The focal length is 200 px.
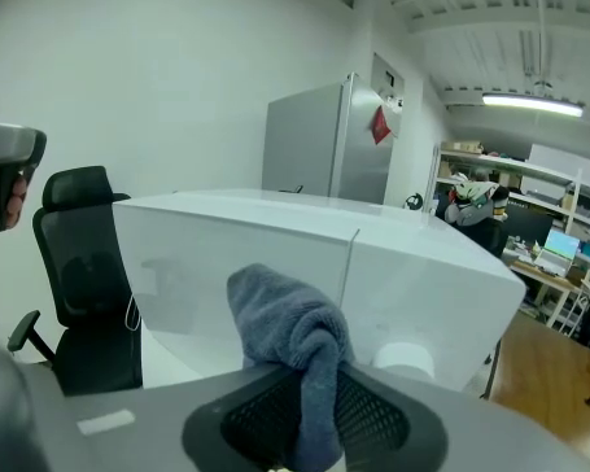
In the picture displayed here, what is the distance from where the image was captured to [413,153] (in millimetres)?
1746

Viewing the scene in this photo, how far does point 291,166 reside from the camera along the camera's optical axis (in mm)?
967

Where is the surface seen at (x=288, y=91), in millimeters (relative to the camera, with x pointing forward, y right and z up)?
(1166, -65, 947)

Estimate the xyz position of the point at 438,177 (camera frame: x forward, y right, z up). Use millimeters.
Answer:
(2458, 2115, 961)

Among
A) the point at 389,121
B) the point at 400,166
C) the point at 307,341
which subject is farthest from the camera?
the point at 400,166

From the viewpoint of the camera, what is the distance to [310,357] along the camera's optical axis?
0.082 m

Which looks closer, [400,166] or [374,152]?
[374,152]

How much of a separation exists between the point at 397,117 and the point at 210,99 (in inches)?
56.73

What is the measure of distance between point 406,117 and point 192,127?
1741mm

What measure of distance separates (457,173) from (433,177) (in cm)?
38.7

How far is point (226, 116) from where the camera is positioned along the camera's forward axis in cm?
103.1

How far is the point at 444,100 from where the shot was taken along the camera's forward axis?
225.3 centimetres

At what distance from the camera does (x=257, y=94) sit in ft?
3.532

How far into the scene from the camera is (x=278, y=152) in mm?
1025

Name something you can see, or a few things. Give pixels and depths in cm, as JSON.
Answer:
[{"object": "red diamond sign", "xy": [377, 127], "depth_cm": 83.0}, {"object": "fridge", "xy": [311, 144], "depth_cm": 85.6}]

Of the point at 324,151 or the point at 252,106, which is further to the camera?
the point at 252,106

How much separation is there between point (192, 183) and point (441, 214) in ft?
9.286

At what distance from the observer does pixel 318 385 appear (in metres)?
0.079
